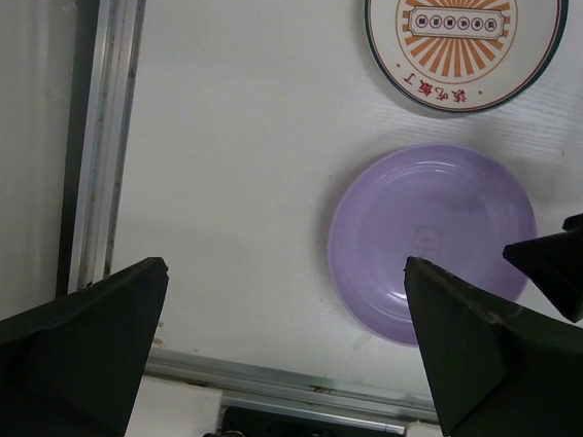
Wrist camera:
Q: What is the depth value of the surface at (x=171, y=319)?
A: 41.4 cm
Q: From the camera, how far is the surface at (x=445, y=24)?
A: 36.1 cm
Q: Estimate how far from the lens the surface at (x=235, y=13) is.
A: 36.6 cm
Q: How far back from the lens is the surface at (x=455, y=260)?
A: 39.7 cm
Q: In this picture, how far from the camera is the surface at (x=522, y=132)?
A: 38.0 cm
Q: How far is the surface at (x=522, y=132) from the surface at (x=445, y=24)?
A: 12.6 cm
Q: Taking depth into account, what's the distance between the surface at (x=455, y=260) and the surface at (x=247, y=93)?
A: 26.0 cm
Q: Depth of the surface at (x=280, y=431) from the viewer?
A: 43.2 cm
